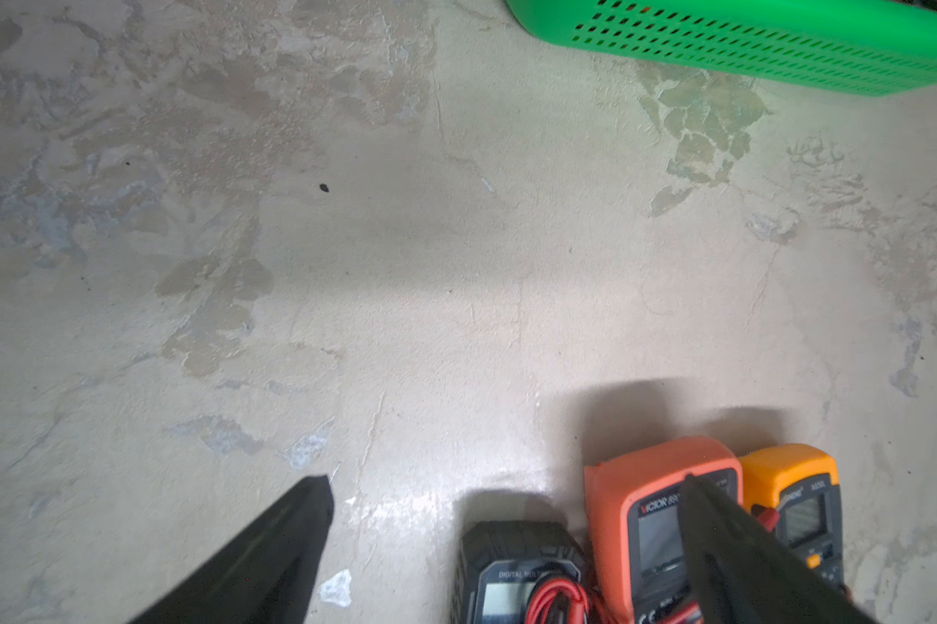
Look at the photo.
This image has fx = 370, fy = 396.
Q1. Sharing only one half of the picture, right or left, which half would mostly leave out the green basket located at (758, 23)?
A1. left

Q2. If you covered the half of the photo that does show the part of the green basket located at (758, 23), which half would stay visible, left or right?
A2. left

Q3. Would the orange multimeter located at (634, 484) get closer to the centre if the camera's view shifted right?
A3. yes

